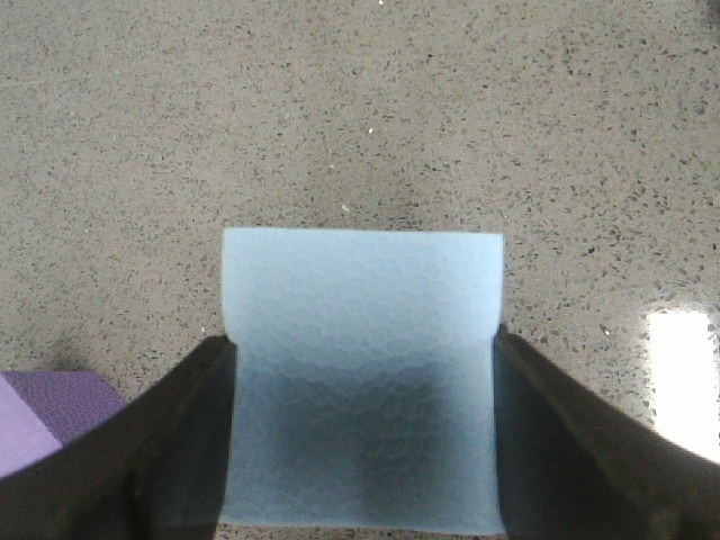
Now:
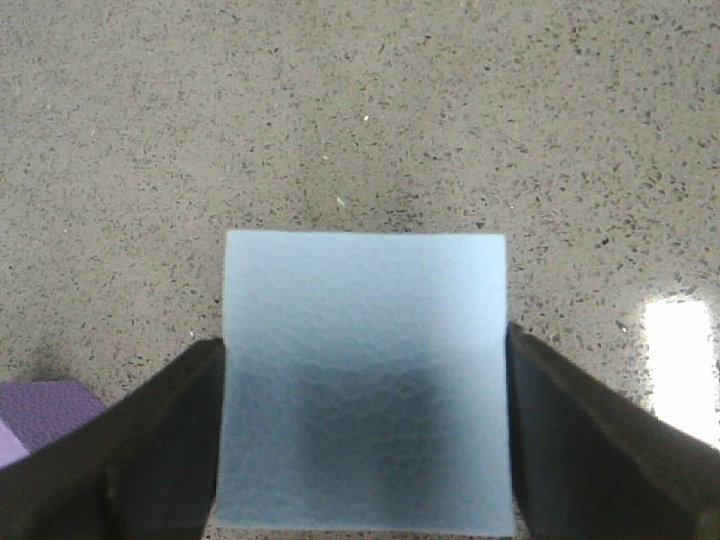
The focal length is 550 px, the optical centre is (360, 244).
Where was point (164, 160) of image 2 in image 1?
[181, 166]
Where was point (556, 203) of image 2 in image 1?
[546, 213]
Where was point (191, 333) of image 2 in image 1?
[203, 329]
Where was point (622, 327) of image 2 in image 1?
[605, 331]
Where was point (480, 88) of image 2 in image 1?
[478, 104]
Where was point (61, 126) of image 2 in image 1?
[84, 132]
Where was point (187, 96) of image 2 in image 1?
[203, 106]
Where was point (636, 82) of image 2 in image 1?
[623, 102]
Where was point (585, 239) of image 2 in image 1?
[573, 247]
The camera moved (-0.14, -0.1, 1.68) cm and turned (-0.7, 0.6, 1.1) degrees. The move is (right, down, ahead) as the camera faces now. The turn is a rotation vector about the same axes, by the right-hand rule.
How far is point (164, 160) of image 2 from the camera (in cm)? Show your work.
Same point in image 1: (181, 166)
Lens distortion: small
Corrected for the turn = (181, 166) rotated by (0.7, -0.6, -1.1) degrees = (173, 162)
Disparity in x = 173 − 164 = 9 px, too small to triangulate
Depth by eye ≈ 29.4 cm
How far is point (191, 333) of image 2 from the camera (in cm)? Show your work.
Same point in image 1: (203, 329)
Lens distortion: small
Corrected for the turn = (203, 329) rotated by (0.7, -0.6, -1.1) degrees = (199, 325)
Disparity in x = 199 − 191 = 8 px, too small to triangulate
Depth by eye ≈ 26.7 cm
